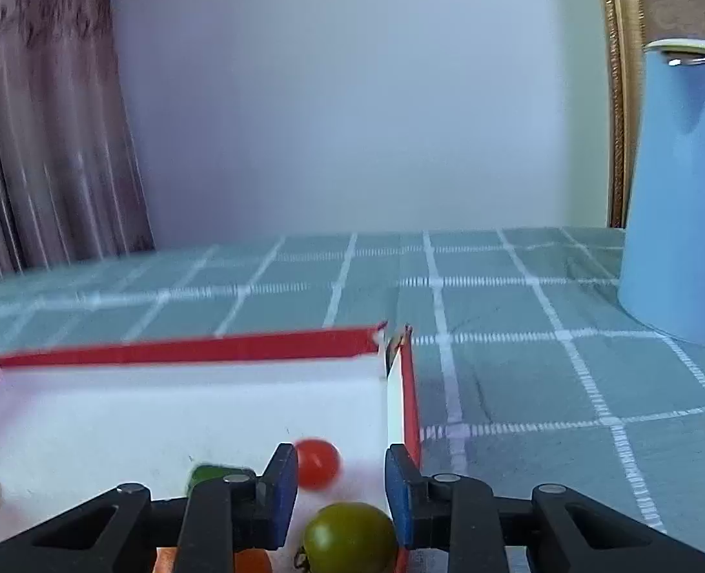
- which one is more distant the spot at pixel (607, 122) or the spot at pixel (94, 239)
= spot at pixel (94, 239)
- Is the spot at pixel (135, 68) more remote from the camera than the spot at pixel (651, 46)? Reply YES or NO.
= YES
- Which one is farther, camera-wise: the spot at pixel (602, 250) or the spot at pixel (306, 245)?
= spot at pixel (306, 245)
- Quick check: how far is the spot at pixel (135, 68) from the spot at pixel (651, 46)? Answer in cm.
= 127.6
